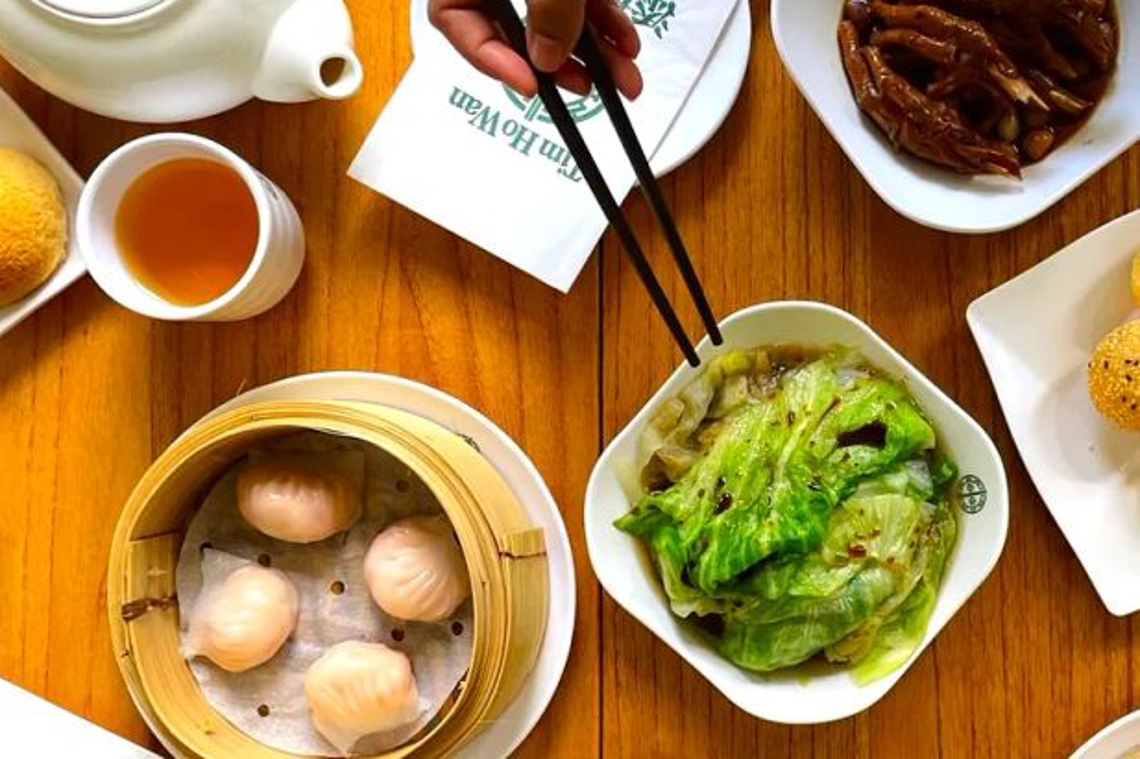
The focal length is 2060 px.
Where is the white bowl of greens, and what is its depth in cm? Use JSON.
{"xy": [799, 514], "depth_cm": 73.3}
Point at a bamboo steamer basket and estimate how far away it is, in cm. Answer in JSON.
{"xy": [414, 449], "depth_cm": 73.3}
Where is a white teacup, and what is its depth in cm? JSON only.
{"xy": [261, 266], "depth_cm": 74.5}
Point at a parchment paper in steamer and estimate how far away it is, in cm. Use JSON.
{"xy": [320, 604], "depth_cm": 79.2}
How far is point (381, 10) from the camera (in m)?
0.792
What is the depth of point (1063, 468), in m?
0.770
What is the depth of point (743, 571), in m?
0.733
